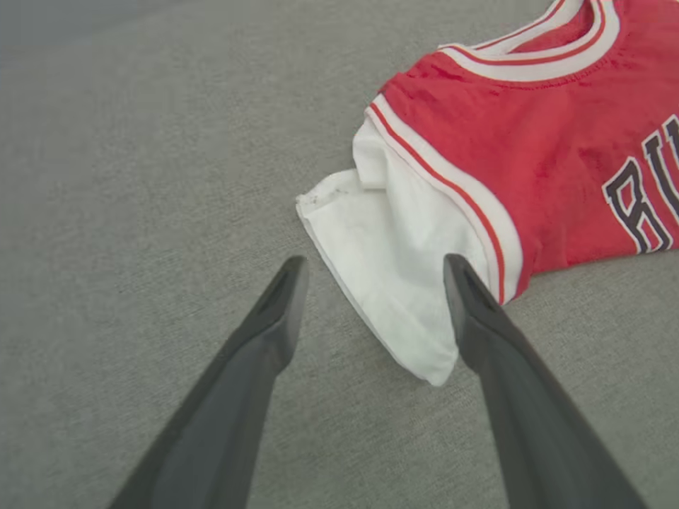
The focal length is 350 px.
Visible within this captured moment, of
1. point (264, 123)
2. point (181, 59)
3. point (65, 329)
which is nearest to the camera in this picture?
point (65, 329)

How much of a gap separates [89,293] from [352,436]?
0.16 m

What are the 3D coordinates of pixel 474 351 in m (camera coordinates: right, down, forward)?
(0.032, 0.023, 0.080)

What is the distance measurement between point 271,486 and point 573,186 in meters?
0.21

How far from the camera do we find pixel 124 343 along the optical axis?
0.596ft

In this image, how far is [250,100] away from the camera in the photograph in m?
0.23

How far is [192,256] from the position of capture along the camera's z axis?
0.19 metres

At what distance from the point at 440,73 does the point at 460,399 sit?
7.64 inches

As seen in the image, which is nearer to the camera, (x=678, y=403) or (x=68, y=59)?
(x=678, y=403)

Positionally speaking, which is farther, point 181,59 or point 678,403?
point 181,59

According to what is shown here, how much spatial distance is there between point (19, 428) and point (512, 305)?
0.26m

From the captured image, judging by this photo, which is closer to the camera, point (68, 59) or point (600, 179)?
point (600, 179)

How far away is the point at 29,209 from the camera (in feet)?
0.69

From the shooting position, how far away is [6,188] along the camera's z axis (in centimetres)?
21.8

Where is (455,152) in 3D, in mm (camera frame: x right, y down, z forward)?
(66, -58, 190)

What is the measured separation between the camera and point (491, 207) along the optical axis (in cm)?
16.4

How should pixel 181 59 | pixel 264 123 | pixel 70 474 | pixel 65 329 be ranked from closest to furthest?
pixel 70 474 < pixel 65 329 < pixel 264 123 < pixel 181 59

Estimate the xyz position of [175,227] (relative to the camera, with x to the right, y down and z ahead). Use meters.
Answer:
(-0.093, -0.016, 0.200)

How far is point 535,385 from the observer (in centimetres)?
6.2

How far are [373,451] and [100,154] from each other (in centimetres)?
23.6

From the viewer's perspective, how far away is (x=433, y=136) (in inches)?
7.68

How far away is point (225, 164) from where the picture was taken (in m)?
0.21

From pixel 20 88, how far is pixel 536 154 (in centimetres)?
35.8
